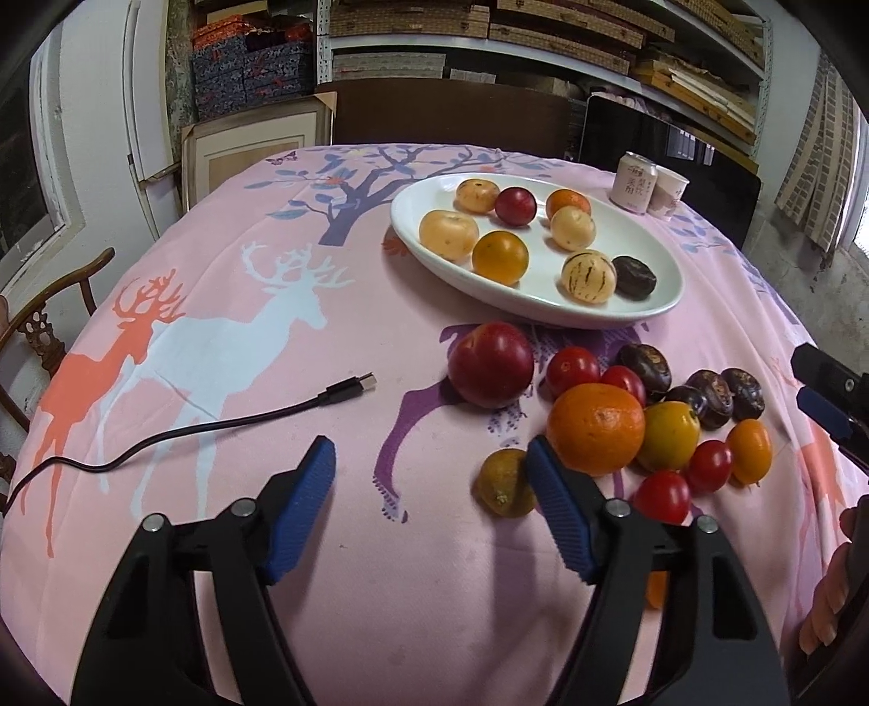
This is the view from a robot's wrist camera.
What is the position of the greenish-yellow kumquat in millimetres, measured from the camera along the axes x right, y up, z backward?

(28, -49, -120)

